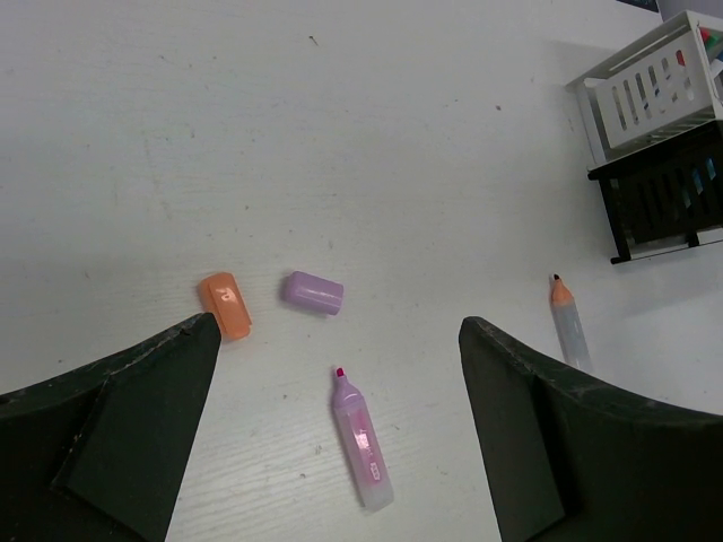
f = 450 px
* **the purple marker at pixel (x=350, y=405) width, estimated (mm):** 23
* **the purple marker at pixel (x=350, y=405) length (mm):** 105
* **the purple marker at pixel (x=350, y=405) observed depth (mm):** 318
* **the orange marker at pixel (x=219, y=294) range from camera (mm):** 288
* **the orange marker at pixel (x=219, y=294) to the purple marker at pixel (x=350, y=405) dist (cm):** 12.1
